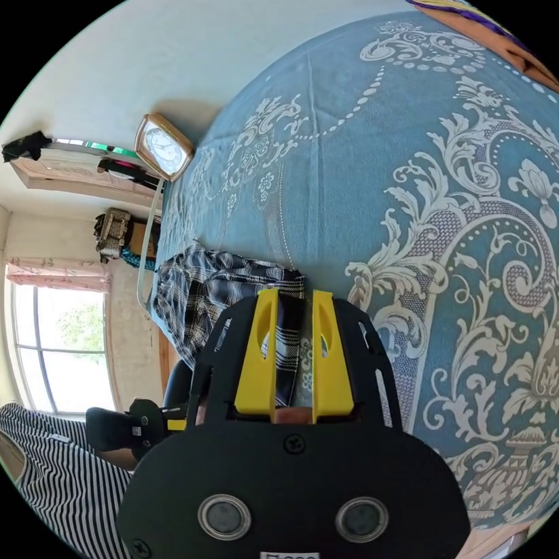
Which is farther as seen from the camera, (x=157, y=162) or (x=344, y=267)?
(x=157, y=162)

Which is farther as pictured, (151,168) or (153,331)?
(153,331)

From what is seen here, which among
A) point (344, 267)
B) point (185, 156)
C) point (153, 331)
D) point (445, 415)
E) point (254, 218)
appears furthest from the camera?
point (153, 331)

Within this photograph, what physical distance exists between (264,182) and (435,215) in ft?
1.11

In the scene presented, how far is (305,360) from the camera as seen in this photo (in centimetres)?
24.7

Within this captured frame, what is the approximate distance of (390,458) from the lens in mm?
33

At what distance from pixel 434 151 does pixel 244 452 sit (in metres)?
0.30

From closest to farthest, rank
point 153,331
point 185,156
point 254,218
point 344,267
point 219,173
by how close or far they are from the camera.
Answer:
point 344,267
point 254,218
point 219,173
point 185,156
point 153,331

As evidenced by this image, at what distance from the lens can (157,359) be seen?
351.6cm

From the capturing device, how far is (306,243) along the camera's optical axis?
0.28 meters

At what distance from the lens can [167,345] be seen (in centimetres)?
352.3

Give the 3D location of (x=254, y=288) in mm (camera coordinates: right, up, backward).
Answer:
(-41, -14, -311)

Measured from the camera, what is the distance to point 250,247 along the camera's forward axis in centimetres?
38.7

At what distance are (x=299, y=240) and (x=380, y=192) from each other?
0.449 feet

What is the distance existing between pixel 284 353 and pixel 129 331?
428.3cm

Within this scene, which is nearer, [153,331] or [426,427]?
[426,427]

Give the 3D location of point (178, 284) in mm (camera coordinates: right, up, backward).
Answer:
(-410, -13, -720)

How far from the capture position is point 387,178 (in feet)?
0.65

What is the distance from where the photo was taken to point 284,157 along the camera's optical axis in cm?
35.6

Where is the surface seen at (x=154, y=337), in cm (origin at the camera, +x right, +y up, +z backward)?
(-270.6, -116.7, -348.6)

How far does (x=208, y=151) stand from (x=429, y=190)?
0.98 meters

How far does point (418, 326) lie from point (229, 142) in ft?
2.60

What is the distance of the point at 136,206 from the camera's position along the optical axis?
7.242 feet
